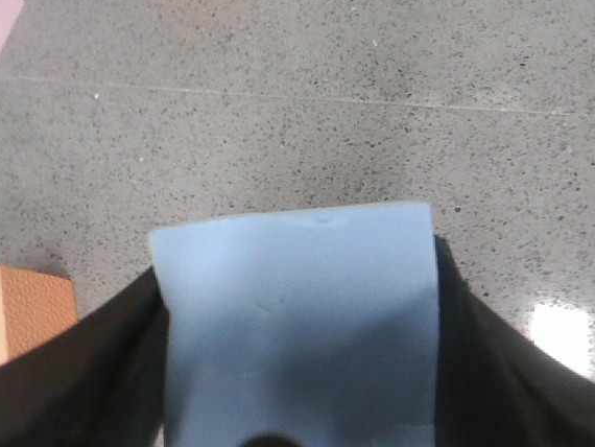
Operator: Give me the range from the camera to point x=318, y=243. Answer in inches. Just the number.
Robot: 4.1
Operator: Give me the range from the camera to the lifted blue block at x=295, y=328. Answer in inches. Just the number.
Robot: 4.0
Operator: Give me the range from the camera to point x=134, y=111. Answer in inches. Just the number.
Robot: 14.1
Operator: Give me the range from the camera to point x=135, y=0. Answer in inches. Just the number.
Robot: 15.1
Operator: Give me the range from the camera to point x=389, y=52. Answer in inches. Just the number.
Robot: 12.5
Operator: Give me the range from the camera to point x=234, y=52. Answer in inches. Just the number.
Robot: 13.7
